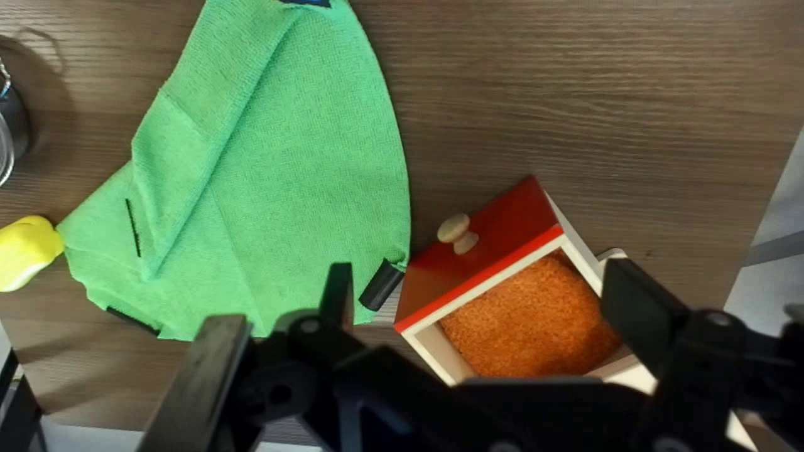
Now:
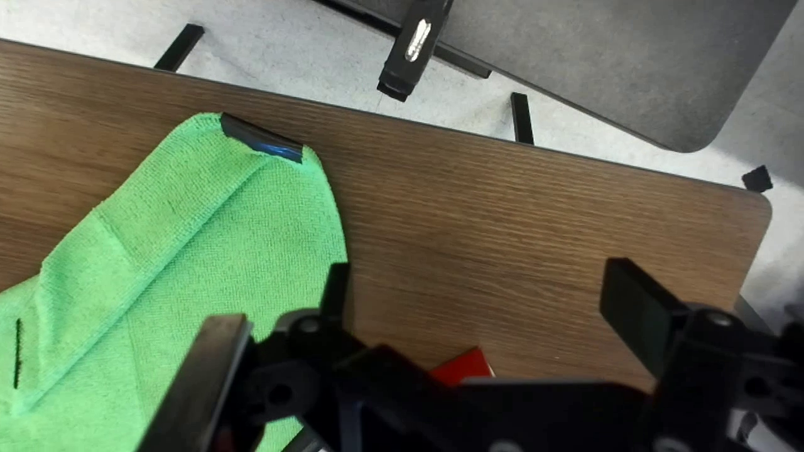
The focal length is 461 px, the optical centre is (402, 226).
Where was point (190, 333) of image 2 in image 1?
[266, 195]
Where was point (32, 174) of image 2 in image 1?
[104, 67]
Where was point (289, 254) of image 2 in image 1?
[337, 107]
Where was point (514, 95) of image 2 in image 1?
out of view
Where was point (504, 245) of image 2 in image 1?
[548, 62]
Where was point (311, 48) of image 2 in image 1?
out of view
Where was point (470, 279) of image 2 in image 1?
[517, 106]
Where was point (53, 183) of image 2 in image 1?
[123, 73]
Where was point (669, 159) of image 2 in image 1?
out of view
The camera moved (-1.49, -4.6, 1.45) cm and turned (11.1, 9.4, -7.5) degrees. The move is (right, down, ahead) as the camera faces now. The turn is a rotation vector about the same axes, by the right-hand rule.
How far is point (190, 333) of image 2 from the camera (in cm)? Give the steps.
Same point in image 1: (266, 195)
Lens distortion: small
Without the rotation = (266, 195) rotated by (-11.1, -9.4, 7.5) degrees = (178, 262)
Parallax in y = 262 - 333 = -71 px
Pixels from centre = 262 - 226 = 36 px
Depth = (focal length * move down - pixels from centre * move ahead) / parallax = (461 * (-4.6) - 36 * 1.45) / (-71) = (-2120.6 - 52.2) / (-71) = -2172.8 / (-71) = 30.6 cm
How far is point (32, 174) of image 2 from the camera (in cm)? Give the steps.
Same point in image 1: (104, 67)
Lens distortion: small
Without the rotation = (104, 67) rotated by (-11.1, -9.4, 7.5) degrees = (26, 104)
Parallax in y = 104 - 174 = -70 px
Pixels from centre = 104 - 226 = -122 px
Depth = (focal length * move down - pixels from centre * move ahead) / parallax = (461 * (-4.6) - (-122) * 1.45) / (-70) = (-2120.6 - (-176.9)) / (-70) = -1943.7 / (-70) = 27.8 cm
